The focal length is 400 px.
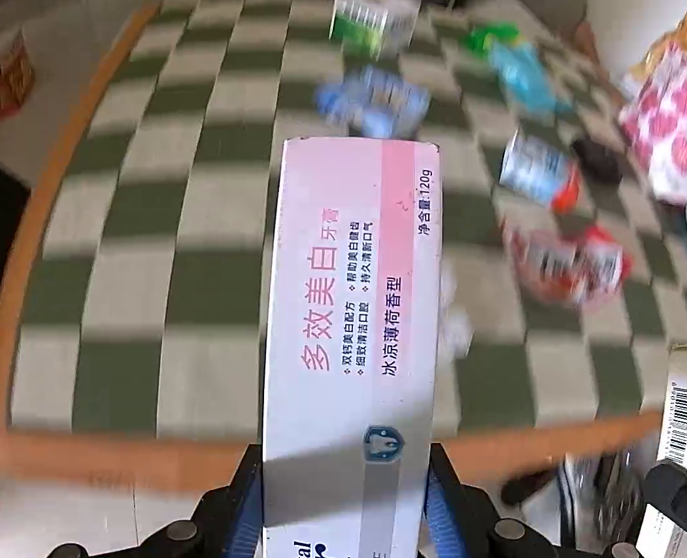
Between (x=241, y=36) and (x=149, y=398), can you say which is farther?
(x=241, y=36)

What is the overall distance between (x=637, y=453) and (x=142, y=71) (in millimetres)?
1063

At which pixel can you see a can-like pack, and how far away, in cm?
(535, 169), 39.0 cm

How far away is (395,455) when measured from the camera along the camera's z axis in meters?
0.093

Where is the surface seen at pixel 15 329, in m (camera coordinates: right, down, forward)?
(-0.293, 0.029, 0.268)

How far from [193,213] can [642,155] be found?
0.659 m

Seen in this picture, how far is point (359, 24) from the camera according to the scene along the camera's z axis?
1.491ft

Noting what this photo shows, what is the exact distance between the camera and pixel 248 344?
293 millimetres

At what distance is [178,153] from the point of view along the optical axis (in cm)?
36.9

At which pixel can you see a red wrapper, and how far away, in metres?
(569, 261), 0.379 metres

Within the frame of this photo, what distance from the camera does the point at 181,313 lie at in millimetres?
297

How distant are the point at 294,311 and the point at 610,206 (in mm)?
509

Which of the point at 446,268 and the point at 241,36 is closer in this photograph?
the point at 446,268

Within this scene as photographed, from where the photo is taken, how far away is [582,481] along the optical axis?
55.1cm

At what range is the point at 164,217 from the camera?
334 mm

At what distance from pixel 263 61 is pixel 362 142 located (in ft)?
1.442

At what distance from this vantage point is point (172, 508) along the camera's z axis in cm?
81.1

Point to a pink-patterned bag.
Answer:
[686, 134]

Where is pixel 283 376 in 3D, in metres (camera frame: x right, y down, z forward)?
(-0.015, 0.024, 0.096)

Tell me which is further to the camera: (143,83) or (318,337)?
(143,83)
